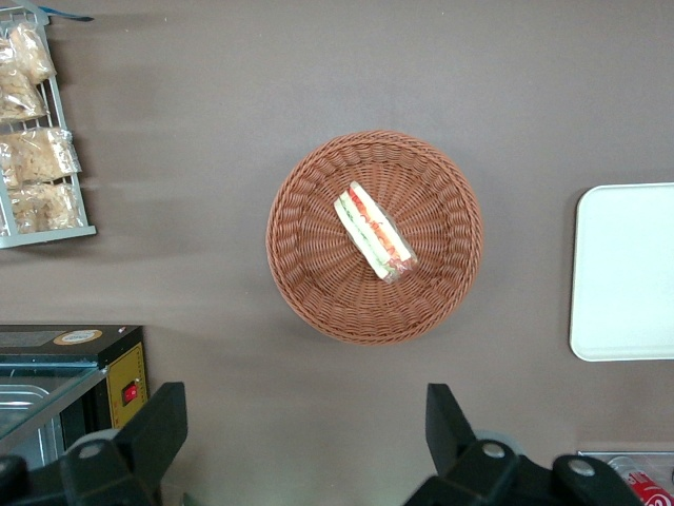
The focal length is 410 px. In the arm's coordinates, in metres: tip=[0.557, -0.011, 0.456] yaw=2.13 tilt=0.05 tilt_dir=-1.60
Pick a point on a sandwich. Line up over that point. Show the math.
Sandwich: pixel (374, 232)
Spot straight below the gripper: (343, 253)
Gap right in the image ≈ 0.041 m
Gap up in the image ≈ 0.036 m
Image right, in the arm's axes = (cos(yaw), sin(yaw)) = (cos(2.13), sin(2.13)) = (-0.531, 0.848)
Image up, in the arm's axes = (-sin(yaw), cos(yaw)) = (-0.848, -0.531)
Move = gap right * image right + gap up * image up = 0.041 * (-0.531, 0.848) + 0.036 * (-0.848, -0.531) = (-0.052, 0.016) m
Target = tip + move = (0.557, -0.011) + (-0.052, 0.016) = (0.505, 0.005) m
Length of the move = sqrt((-0.052)^2 + 0.016^2) = 0.054 m
Lined up already (within 0.02 m)? 0.054 >= 0.02, so no
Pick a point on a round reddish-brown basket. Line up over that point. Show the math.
Round reddish-brown basket: pixel (291, 232)
Spot straight below the gripper: (343, 253)
Gap right in the image ≈ -0.076 m
Gap up in the image ≈ 0.032 m
Image right, in the arm's axes = (cos(yaw), sin(yaw)) = (cos(2.13), sin(2.13)) = (-0.531, 0.848)
Image up, in the arm's axes = (-sin(yaw), cos(yaw)) = (-0.848, -0.531)
Move = gap right * image right + gap up * image up = -0.076 * (-0.531, 0.848) + 0.032 * (-0.848, -0.531) = (0.013, -0.081) m
Target = tip + move = (0.557, -0.011) + (0.013, -0.081) = (0.570, -0.092) m
Length of the move = sqrt(0.013^2 + (-0.081)^2) = 0.082 m
Lined up already (within 0.02 m)? 0.082 >= 0.02, so no
